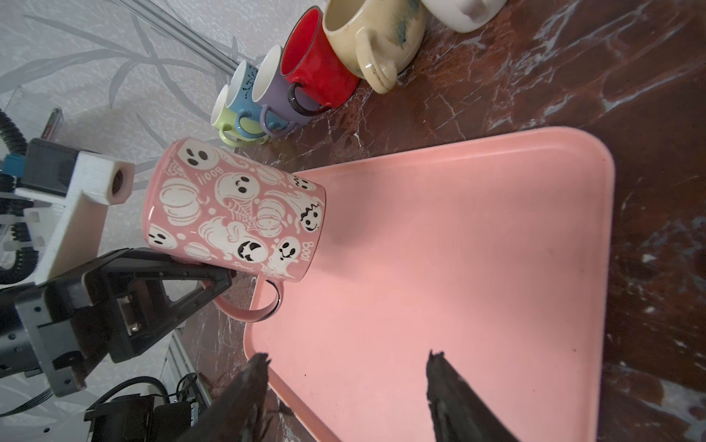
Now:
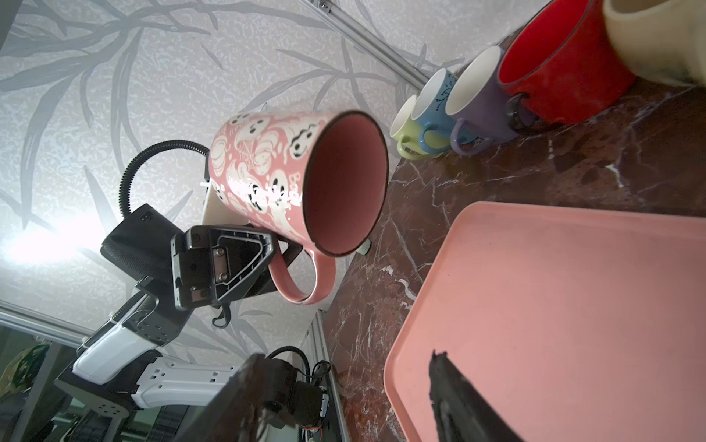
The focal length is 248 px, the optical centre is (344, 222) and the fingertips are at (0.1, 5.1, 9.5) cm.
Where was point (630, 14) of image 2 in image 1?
[332, 31]
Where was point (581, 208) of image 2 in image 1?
[343, 163]
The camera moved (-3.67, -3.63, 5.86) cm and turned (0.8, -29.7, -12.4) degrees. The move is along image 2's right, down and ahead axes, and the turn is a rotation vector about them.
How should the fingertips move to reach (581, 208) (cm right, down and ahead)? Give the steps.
Match in image 1: (343, 163)
Lens distortion: small
With the camera's turn undone = (343, 163) rotated by (-0.8, 29.7, 12.4) degrees = (498, 174)
Disparity in x = 498 - 581 = -83 px
Pixels from centre = 498 - 344 = 154 px
Depth = (focal length * move right - pixels from centre * move ahead) / disparity = (248 * (-3.67) - 154 * 5.86) / (-83) = (-910.16 - 902.44) / (-83) = -1812.6 / (-83) = 21.8 cm
Right of the camera = (x - centre x) * depth / focal length = (581 - 344) * 21.8 / 248 = 20.8 cm
Down from the camera = (y - centre y) * depth / focal length = (208 - 222) * 21.8 / 248 = -1.2 cm
From the fingertips = (right, down, depth) - fingertips = (20.8, -1.2, 21.8) - (0.1, 5.1, 9.5) = (20.7, -6.3, 12.3) cm
Would closing now pinch that exact spot? no
